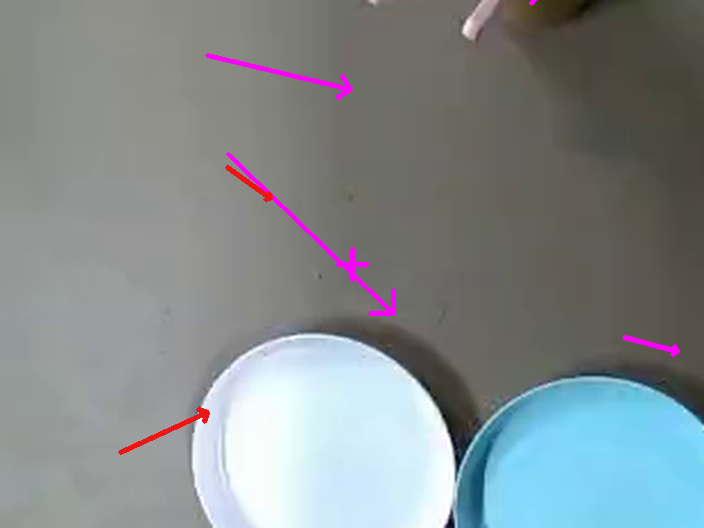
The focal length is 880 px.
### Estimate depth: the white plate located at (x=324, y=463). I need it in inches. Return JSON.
{"answer_in": 23.6}

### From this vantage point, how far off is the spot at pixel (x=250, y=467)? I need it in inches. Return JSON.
{"answer_in": 24.3}

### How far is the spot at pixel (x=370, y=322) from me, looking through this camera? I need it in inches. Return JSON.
{"answer_in": 23.2}

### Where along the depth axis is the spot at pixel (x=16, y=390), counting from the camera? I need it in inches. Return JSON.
{"answer_in": 26.5}

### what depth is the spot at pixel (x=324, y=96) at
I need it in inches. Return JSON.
{"answer_in": 23.1}

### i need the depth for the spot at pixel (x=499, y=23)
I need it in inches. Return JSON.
{"answer_in": 21.6}

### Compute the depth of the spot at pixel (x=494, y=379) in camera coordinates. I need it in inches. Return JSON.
{"answer_in": 22.3}

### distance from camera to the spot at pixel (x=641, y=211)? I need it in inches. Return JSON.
{"answer_in": 20.9}

